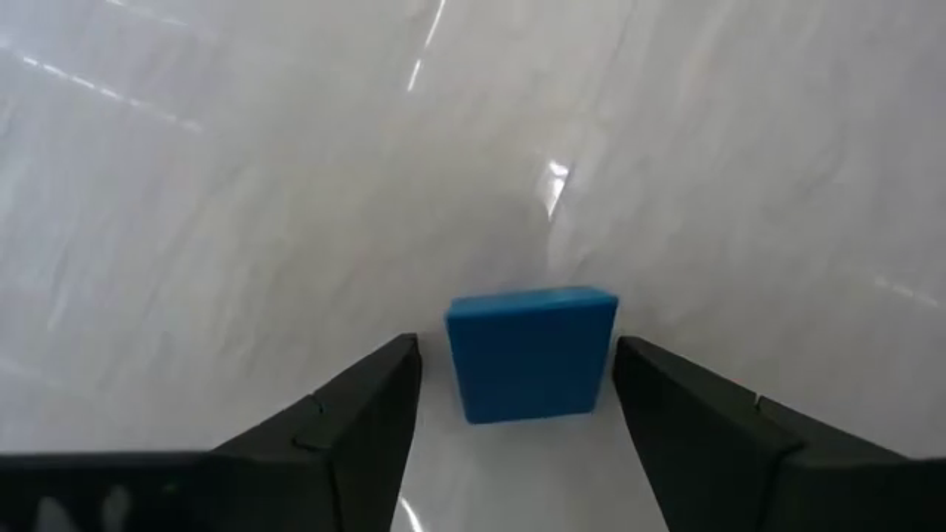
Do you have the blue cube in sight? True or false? True
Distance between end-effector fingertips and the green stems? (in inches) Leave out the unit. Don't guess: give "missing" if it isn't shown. missing
